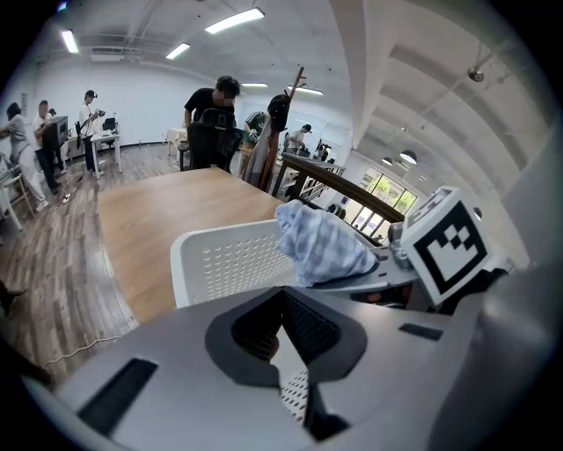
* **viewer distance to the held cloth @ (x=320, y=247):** 5.2 inches
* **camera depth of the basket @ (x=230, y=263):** 7.9 inches
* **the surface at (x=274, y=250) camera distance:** 10.2 inches
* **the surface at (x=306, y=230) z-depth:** 5.3 inches
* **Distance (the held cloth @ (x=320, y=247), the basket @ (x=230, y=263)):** 5.7 inches
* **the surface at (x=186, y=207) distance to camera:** 18.8 inches
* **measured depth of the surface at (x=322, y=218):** 5.4 inches
